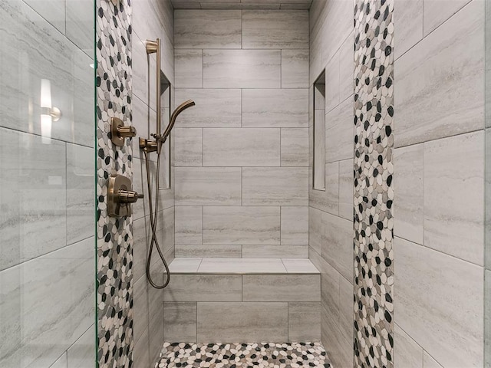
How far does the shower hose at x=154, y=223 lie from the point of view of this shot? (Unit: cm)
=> 188.6
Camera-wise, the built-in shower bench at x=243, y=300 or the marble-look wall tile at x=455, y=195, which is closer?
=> marble-look wall tile
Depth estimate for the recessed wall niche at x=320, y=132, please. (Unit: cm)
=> 234.9
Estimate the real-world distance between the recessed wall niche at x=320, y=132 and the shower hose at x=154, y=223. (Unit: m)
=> 1.171
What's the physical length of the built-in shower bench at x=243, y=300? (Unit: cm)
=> 92.1
